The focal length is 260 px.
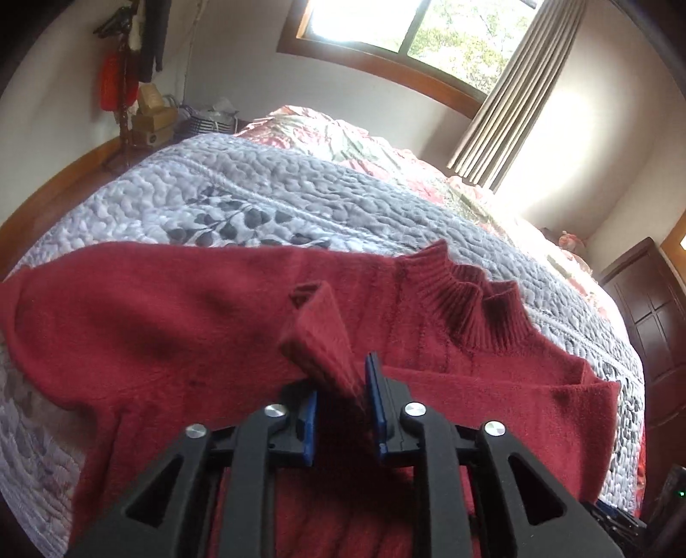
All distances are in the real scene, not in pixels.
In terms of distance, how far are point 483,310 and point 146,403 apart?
283 mm

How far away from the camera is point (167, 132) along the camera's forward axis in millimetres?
1502

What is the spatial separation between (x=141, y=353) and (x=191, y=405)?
5.0 cm

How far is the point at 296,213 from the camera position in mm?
282

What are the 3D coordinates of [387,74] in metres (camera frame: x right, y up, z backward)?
(0.281, 1.361, -1.211)

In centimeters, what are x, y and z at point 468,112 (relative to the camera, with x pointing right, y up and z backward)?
(76.8, 109.7, -120.1)

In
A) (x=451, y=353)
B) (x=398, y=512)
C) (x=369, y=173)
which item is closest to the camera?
(x=398, y=512)

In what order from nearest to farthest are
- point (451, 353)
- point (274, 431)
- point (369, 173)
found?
point (274, 431) < point (451, 353) < point (369, 173)

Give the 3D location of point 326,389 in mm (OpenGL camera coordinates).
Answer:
(-6, -37, -97)

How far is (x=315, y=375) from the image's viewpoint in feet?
0.305

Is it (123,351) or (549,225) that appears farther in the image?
(549,225)

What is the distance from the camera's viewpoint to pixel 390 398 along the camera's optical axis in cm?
8.8

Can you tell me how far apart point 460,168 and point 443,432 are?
1657mm

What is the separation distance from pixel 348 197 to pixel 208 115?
1.916 meters

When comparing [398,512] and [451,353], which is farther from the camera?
[451,353]

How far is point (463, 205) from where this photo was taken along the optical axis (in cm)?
95.1

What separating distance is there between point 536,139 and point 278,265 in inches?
66.74

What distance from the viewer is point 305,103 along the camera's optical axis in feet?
4.841

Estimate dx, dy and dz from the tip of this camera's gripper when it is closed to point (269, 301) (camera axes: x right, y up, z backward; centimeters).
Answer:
(-5.1, 2.8, -4.9)

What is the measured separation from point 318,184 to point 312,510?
34.8 cm

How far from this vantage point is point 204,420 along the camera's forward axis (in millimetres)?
120

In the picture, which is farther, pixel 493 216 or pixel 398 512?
pixel 493 216

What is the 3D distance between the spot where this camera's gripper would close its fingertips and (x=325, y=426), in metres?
0.044

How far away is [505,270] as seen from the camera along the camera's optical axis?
281 mm

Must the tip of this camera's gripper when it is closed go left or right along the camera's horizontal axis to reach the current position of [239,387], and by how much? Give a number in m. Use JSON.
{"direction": "left", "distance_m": 0.062}

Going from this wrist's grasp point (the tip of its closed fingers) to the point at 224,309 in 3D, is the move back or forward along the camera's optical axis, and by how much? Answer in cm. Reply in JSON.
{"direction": "forward", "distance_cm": 4.0}

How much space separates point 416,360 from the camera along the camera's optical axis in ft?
0.641
